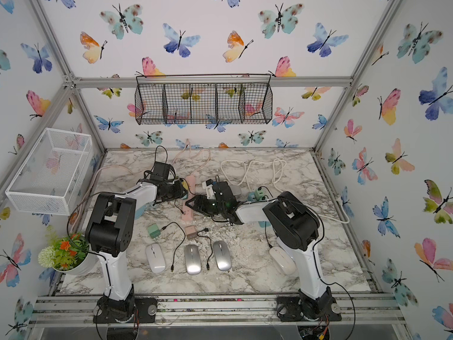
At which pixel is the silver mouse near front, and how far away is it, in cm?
(192, 256), 84.9 cm
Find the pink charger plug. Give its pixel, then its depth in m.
(191, 231), 0.912 m
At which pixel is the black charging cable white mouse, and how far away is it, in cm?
(172, 267), 84.5 cm
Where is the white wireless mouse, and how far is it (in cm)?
(155, 257), 84.6 cm
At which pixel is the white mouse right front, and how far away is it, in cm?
(282, 260), 84.4 cm
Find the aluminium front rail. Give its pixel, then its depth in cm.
(360, 310), 76.2 cm
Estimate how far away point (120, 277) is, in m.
0.604
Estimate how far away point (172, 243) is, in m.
0.907
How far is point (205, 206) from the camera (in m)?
0.895
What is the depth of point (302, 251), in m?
0.570
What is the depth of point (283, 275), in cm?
83.0
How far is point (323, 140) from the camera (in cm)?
119.5
